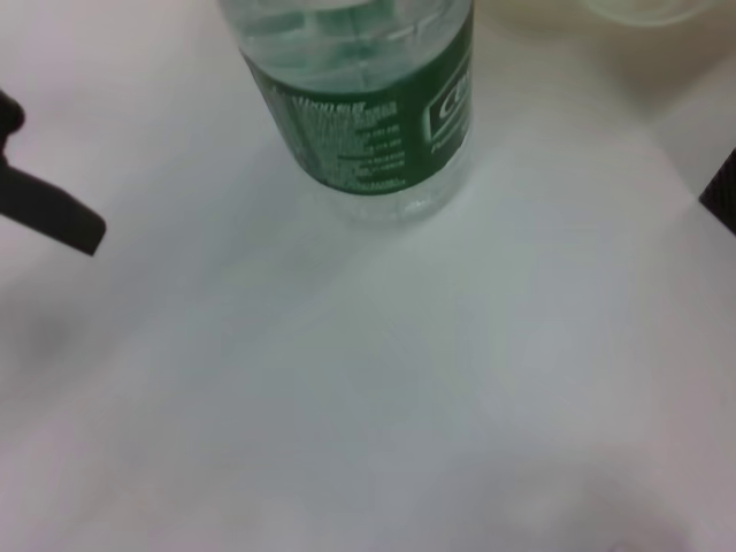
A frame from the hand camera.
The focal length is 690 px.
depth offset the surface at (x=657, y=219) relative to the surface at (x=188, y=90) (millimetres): -40
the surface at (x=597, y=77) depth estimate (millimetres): 243
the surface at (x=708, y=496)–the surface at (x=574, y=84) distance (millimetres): 139
